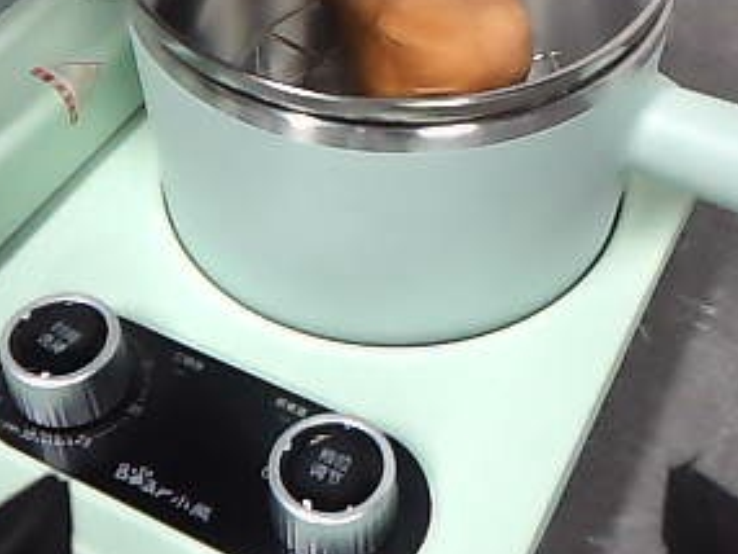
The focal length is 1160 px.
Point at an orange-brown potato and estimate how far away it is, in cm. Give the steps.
Pixel: (428, 11)
Endpoints: (324, 3), (521, 3)
Apparent size = 521 - 324 = 197 px
True size: about 5.8 cm
Depth = focal length * true size / apparent size = 1160 * 5.8 / 197 = 34.2 cm
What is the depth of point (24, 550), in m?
0.11
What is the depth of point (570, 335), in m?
0.35
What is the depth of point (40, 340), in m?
0.32
